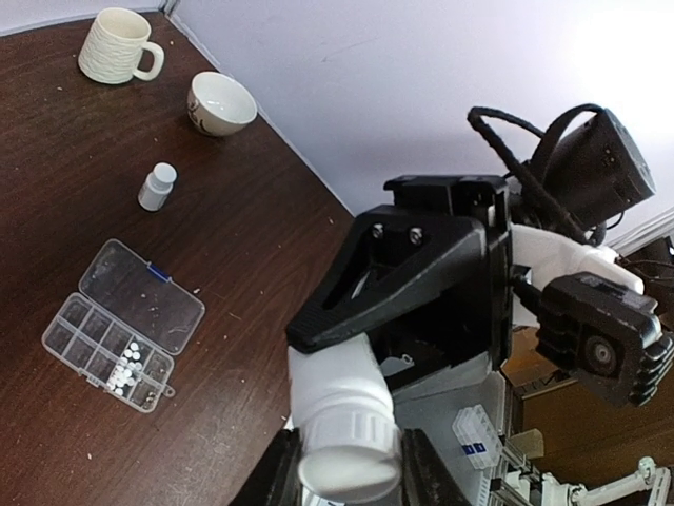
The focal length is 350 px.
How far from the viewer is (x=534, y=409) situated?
2.577 m

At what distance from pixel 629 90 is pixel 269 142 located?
672 millimetres

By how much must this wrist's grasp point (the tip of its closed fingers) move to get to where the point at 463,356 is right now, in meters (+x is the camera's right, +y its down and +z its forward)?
(0.050, -0.012, 0.054)

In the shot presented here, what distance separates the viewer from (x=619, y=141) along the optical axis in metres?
0.137

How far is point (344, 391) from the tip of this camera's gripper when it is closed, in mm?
17

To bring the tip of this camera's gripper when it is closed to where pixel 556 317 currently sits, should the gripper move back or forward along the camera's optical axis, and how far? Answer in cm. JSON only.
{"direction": "forward", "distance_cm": 2.2}

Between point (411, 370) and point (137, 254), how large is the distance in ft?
1.127

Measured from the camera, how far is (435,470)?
0.229 feet

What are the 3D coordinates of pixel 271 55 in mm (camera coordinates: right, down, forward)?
(-154, -422, 626)

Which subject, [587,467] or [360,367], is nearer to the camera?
[360,367]

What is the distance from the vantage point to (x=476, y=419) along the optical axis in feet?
2.023

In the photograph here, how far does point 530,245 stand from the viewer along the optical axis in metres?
0.145

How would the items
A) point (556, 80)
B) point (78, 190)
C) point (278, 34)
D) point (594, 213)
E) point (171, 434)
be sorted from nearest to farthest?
1. point (594, 213)
2. point (171, 434)
3. point (78, 190)
4. point (556, 80)
5. point (278, 34)

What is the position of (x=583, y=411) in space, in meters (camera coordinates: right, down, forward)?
(1.840, 1.148, 2.168)

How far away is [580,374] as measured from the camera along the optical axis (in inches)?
4.25

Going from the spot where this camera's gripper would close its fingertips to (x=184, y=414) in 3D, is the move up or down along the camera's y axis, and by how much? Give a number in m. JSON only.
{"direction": "down", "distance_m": 0.103}

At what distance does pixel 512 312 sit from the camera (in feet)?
0.532

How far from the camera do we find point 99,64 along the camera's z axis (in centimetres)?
36.8

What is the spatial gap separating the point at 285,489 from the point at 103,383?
0.297 metres

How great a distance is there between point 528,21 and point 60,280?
0.752 meters

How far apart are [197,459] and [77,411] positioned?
0.130 meters

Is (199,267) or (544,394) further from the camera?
(544,394)

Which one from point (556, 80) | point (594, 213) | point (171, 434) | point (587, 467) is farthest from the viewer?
point (587, 467)

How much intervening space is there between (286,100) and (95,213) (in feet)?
1.531

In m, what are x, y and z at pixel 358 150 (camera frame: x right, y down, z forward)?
(0.023, -0.226, 0.685)

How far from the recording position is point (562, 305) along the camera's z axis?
0.362ft
